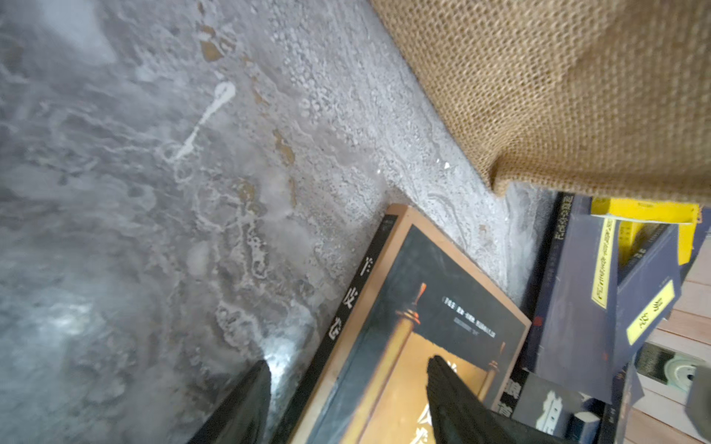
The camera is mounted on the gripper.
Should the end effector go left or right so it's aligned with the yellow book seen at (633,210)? right
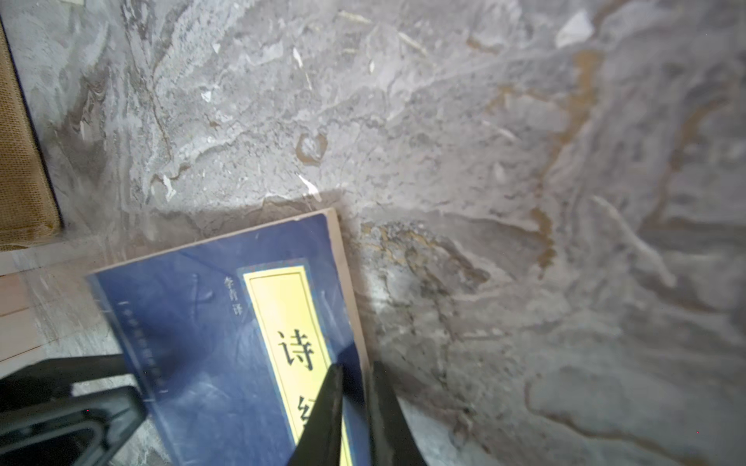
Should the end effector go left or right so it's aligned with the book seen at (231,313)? left
